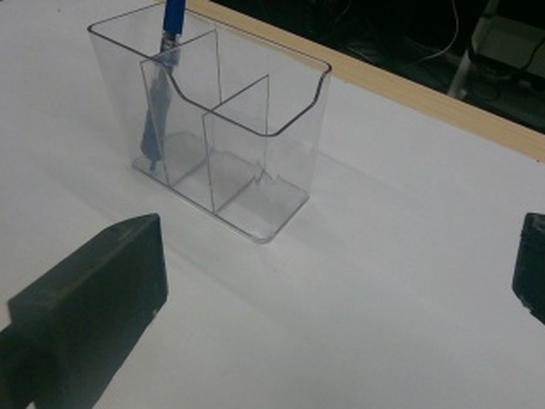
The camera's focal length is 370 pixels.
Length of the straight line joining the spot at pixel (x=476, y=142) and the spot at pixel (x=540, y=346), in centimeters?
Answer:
19 centimeters
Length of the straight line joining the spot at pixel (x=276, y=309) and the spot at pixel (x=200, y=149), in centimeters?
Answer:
10 centimeters
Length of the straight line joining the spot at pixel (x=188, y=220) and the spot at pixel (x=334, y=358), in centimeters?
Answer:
13 centimeters
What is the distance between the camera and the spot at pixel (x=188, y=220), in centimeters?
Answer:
25 centimeters
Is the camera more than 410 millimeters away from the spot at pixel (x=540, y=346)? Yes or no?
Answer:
No
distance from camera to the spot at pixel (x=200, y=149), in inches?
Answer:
8 inches
